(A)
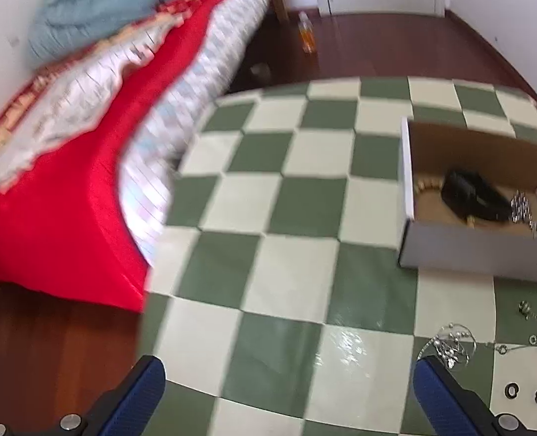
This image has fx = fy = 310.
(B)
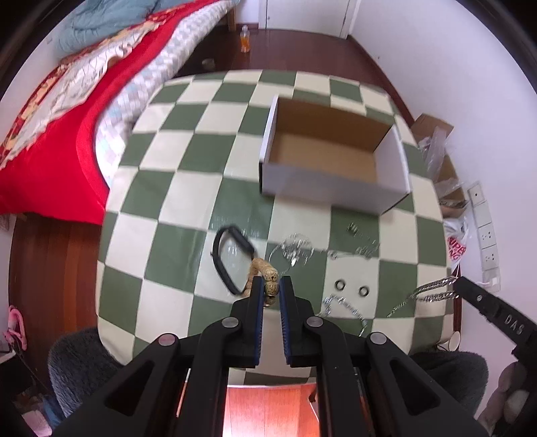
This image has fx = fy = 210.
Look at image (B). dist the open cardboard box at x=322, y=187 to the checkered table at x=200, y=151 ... 19.1 cm
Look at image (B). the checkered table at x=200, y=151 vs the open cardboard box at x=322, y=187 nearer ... the open cardboard box
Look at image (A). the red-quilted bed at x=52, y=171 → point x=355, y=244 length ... 49.2 cm
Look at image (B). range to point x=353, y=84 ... 37.8 cm
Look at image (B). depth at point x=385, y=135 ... 26.4 cm
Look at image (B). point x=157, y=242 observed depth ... 24.6 cm
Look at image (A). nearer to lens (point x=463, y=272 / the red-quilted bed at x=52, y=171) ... point x=463, y=272
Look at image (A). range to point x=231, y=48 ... 71.4 cm
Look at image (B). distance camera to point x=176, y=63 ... 44.1 cm
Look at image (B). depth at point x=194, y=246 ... 24.8 cm
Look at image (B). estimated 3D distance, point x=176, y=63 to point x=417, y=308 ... 84.7 cm
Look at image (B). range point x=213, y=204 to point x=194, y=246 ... 5.9 cm
